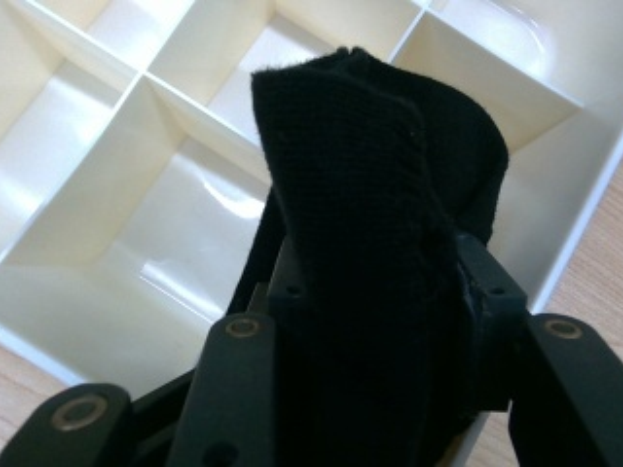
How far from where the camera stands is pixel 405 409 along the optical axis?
6.8 cm

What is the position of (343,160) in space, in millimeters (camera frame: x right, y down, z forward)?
(5, -10, 60)

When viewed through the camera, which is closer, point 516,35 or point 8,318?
point 8,318

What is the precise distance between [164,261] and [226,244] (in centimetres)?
2.4

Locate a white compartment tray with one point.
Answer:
(600, 195)

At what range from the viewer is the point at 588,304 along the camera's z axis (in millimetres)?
162

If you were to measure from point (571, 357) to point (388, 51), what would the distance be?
0.421 ft

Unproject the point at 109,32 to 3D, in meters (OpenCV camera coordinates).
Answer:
(-0.080, -0.080, 0.172)

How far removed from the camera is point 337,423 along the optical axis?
70 millimetres

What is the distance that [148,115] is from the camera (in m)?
0.135

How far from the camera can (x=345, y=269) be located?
0.063m

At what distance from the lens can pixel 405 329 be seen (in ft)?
0.212

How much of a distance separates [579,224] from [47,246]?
0.455 feet

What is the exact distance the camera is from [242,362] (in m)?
0.063

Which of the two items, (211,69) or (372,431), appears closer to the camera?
(372,431)

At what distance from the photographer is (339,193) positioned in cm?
6.0

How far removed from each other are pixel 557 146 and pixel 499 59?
0.032m

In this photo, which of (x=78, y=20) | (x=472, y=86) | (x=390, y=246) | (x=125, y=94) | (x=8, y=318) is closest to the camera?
(x=390, y=246)
